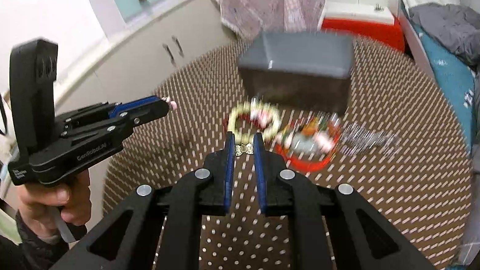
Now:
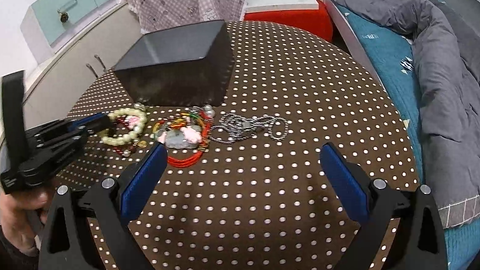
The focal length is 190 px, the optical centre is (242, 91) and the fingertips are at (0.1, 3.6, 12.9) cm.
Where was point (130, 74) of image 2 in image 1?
[254, 72]
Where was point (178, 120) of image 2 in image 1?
[307, 124]
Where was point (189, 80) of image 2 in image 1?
[320, 89]
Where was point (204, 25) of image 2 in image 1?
[327, 38]
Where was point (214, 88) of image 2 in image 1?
[342, 99]
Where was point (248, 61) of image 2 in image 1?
[354, 75]
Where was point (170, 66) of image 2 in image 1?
[307, 75]
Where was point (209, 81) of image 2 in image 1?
[341, 94]
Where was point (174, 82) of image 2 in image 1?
[304, 88]
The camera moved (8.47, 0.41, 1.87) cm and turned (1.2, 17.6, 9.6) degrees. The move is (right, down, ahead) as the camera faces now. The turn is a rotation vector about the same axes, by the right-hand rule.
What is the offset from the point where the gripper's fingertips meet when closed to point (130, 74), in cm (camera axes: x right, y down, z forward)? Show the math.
Same point in image 1: (254, 72)
Lens distortion: too large to triangulate
Depth by eye ≈ 20.3 cm
Right of the camera ≈ -13.8 cm
Down from the camera ≈ -2.0 cm
Offset = (right, down, depth) - fingertips = (-13.8, -2.0, 20.3) - (0.1, 3.6, 12.9) = (-13.9, -5.6, 7.4) cm
Between the fingers? no
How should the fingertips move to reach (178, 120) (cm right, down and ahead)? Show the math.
Same point in image 1: (307, 124)
Lens distortion: too large to triangulate
Depth by eye ≈ 19.1 cm
Right of the camera ≈ -6.7 cm
Down from the camera ≈ 3.1 cm
Offset = (right, down, depth) - fingertips = (-6.7, 3.1, 19.1) - (0.1, 3.6, 12.9) = (-6.8, -0.5, 6.2) cm
Between the fingers? no
